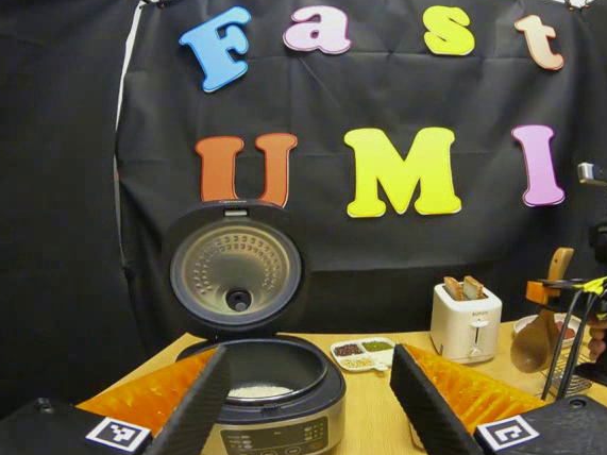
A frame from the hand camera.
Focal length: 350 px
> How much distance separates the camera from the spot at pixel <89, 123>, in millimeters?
822
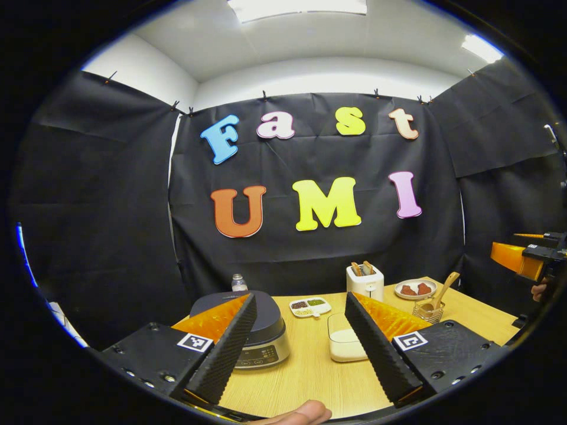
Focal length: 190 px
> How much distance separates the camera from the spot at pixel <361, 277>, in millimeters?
558
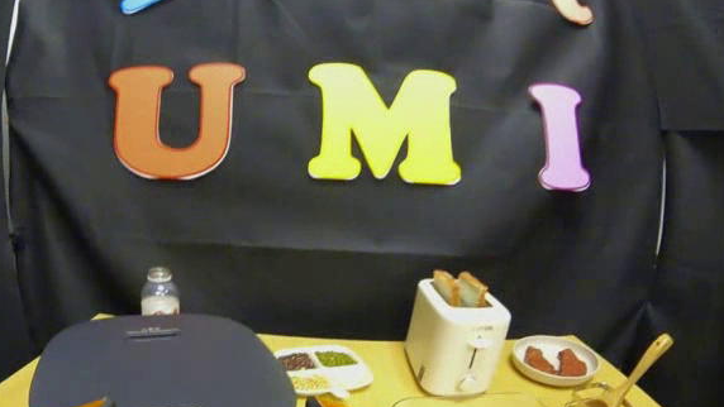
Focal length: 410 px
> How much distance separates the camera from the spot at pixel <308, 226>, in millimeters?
815
